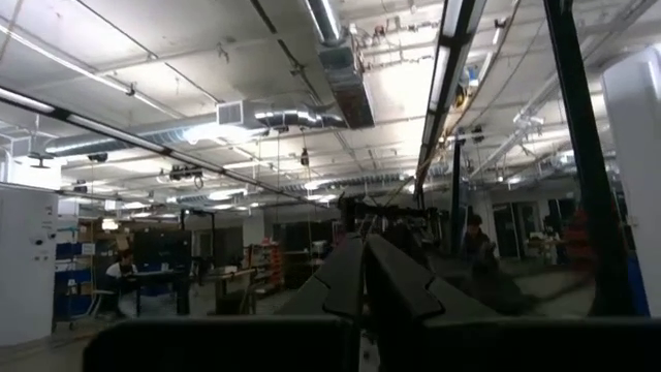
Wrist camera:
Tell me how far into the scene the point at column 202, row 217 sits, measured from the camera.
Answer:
Depth: 559 cm.
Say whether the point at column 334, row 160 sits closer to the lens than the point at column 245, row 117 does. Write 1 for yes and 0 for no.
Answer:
0
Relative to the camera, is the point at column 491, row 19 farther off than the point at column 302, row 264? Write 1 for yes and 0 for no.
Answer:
0
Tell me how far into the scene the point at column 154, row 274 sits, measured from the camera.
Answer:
I'd say 440 cm.
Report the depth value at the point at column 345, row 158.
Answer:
Maybe 576 cm.
